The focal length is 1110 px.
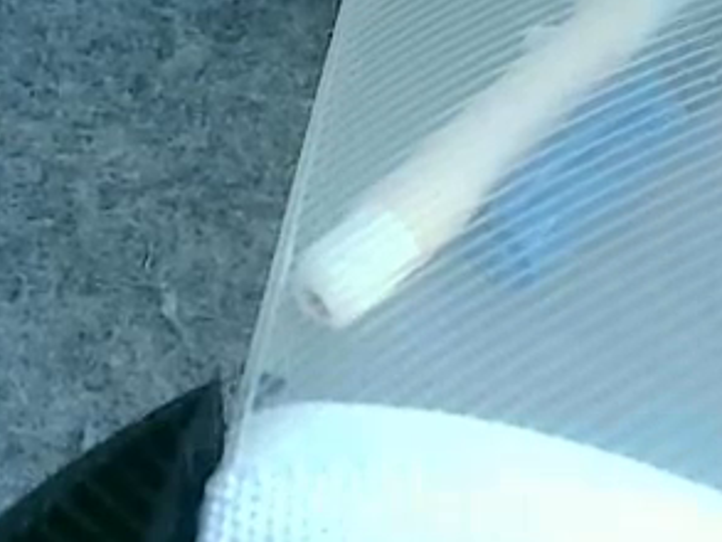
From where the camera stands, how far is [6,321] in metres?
0.24

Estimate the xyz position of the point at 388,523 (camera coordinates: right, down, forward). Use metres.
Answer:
(0.002, 0.024, 0.105)

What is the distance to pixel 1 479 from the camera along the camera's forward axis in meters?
0.24

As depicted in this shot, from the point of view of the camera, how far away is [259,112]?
0.24 meters

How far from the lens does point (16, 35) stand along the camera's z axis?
0.24 meters

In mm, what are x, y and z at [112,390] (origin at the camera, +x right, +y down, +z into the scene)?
(-55, 27, 245)

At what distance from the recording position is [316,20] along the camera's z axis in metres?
0.24

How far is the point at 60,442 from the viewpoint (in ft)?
0.80

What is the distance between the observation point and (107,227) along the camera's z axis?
0.24 m

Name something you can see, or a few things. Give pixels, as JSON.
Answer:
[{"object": "translucent pouch", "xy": [708, 232]}, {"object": "white pen", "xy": [535, 109]}]

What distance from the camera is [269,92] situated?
243mm
